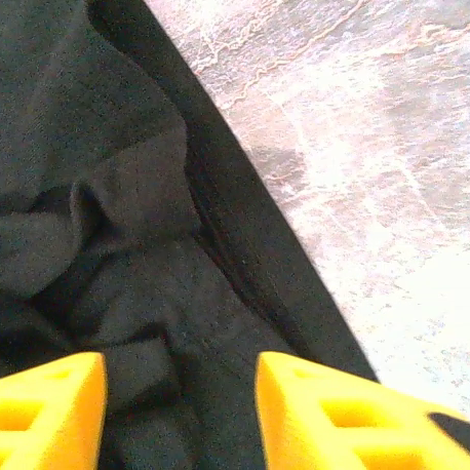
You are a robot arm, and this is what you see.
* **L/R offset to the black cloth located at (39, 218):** left by 4.9 centimetres
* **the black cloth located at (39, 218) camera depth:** 13.8 centimetres
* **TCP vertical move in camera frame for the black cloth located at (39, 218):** up
